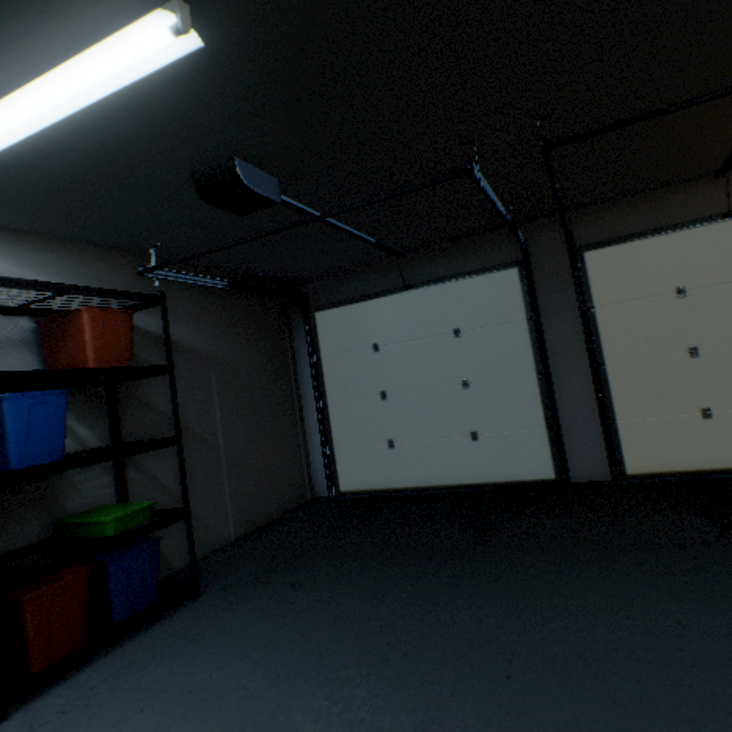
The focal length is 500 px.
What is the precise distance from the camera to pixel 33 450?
101 inches

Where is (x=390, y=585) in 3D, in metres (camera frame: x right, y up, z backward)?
(0.15, -1.27, -3.03)

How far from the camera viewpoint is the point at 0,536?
2.91 meters

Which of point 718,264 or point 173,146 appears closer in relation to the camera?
point 173,146

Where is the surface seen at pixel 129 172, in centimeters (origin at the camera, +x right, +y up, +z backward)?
(-124, 103, -261)

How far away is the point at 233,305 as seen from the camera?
16.3ft

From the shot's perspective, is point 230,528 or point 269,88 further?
point 230,528

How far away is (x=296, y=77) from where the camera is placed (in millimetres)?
2002

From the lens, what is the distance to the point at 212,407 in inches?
179

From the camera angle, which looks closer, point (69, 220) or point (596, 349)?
point (69, 220)

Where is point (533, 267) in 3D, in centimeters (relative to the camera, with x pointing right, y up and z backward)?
(160, 95, -473)

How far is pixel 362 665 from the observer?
7.36 ft

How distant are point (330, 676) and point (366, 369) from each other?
138 inches

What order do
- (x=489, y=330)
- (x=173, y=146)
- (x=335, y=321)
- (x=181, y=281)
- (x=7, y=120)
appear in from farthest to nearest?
(x=335, y=321)
(x=489, y=330)
(x=181, y=281)
(x=173, y=146)
(x=7, y=120)

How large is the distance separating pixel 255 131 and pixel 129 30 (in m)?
0.86

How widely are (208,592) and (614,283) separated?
4.06 metres

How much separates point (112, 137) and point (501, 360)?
147 inches

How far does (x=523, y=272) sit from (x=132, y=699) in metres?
4.22

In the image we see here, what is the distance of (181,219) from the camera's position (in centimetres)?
337

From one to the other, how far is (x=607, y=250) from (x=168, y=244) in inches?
147

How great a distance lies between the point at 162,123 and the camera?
2.20 meters

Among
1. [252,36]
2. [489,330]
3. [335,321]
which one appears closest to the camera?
[252,36]

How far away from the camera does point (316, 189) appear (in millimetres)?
3191
